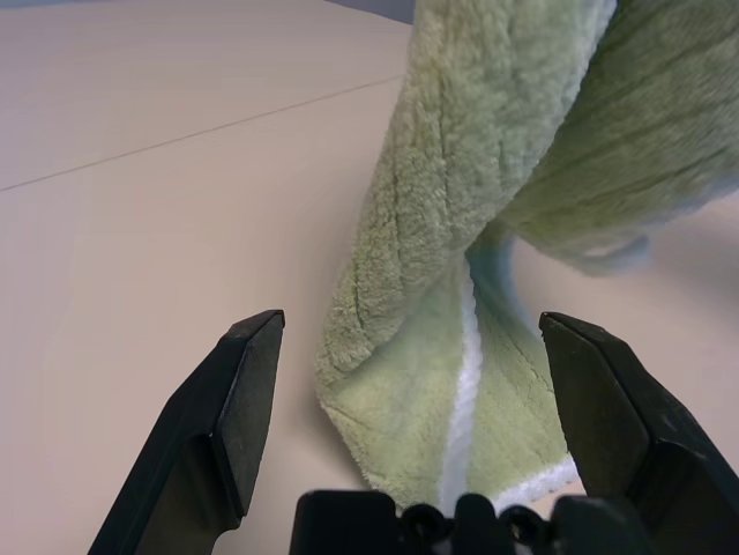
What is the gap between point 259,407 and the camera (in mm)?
101

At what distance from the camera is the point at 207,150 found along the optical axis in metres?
0.418

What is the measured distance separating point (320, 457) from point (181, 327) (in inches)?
4.39

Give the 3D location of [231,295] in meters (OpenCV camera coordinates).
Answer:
(-0.083, 0.009, 0.276)

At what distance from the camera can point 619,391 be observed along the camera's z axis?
8.4cm

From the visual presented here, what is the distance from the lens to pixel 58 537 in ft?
0.560

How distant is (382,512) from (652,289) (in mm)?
323

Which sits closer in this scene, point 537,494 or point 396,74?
point 537,494

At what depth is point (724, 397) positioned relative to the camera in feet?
0.808

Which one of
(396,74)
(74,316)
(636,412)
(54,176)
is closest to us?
(636,412)

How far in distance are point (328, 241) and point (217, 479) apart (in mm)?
254

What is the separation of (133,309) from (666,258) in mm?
376

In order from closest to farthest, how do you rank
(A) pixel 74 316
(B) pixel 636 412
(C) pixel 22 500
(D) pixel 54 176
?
1. (B) pixel 636 412
2. (C) pixel 22 500
3. (A) pixel 74 316
4. (D) pixel 54 176

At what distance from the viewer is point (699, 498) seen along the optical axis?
68mm

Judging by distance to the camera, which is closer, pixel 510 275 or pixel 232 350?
pixel 232 350

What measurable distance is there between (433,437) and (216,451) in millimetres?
136

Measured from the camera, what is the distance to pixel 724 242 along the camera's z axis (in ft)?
1.218

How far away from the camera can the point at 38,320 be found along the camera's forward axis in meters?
0.249

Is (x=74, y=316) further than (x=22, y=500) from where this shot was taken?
Yes

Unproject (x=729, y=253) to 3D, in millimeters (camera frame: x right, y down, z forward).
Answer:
(289, -21, 360)

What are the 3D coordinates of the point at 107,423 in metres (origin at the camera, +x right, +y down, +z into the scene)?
(-0.119, 0.066, 0.206)

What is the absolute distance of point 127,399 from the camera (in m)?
0.217

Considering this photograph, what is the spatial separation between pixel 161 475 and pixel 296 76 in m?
0.605
